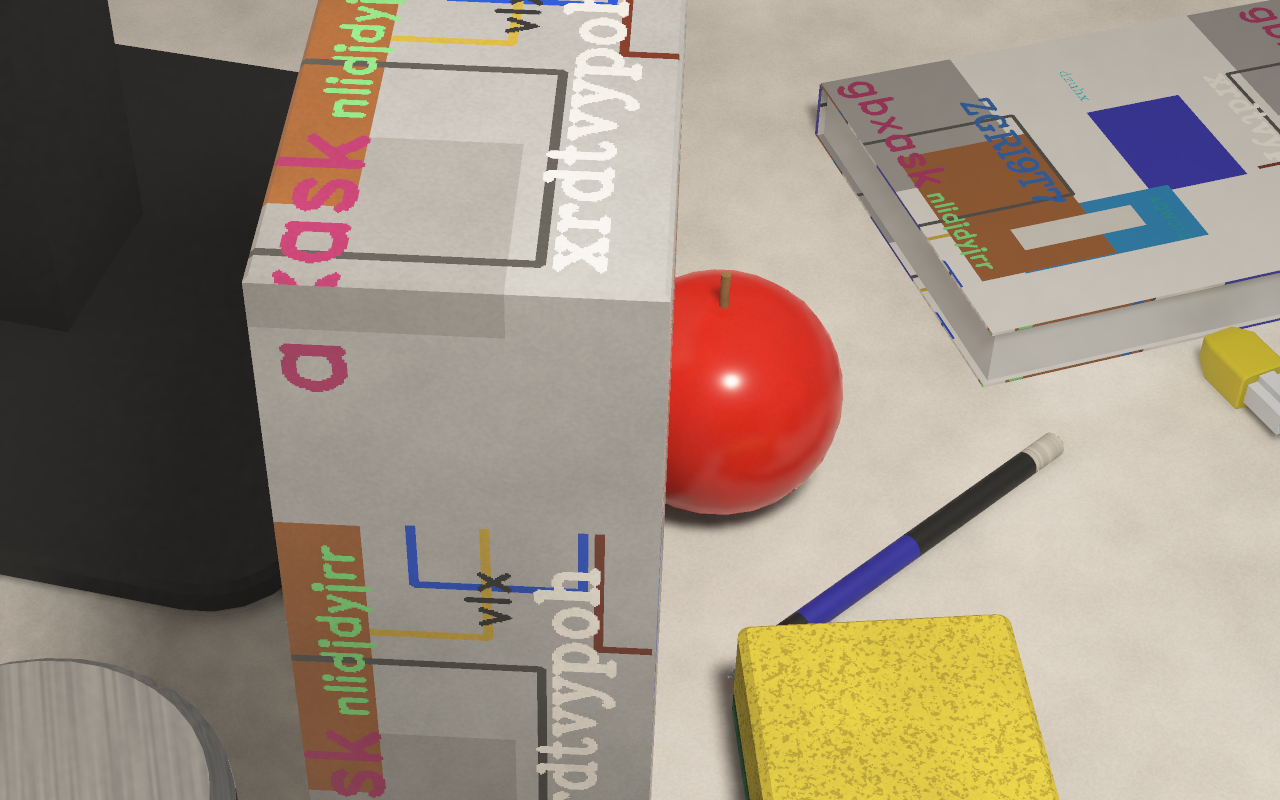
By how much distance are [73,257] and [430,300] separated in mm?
330

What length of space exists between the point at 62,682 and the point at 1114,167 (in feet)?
1.261

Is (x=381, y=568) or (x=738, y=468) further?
(x=738, y=468)

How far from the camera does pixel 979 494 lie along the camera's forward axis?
1.919 feet

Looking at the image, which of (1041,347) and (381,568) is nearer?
(381,568)

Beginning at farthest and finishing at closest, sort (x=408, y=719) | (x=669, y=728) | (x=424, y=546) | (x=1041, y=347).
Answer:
(x=1041, y=347), (x=669, y=728), (x=408, y=719), (x=424, y=546)

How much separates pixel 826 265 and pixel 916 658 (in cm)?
18.0

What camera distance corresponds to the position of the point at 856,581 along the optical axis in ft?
1.841

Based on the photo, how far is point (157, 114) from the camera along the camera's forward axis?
2.276 feet

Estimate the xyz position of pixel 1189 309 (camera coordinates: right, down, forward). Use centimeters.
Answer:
(15.8, -2.6, 63.5)

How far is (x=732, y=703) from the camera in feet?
1.762

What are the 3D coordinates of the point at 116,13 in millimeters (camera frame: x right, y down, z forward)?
(-178, -131, 752)

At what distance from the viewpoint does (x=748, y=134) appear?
710 mm

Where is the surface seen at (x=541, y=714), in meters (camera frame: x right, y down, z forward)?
(-0.017, 0.053, 0.373)

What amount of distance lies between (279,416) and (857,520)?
0.929 ft

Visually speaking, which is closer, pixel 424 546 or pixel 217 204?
pixel 424 546

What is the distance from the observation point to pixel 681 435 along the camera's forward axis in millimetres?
549

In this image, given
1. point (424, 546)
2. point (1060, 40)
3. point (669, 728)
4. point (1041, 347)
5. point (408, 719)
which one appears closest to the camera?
point (424, 546)

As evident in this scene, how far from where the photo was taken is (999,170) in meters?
0.665

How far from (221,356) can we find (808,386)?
0.169m

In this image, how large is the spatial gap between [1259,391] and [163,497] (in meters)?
0.299

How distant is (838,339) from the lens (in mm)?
639

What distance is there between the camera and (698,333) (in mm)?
551
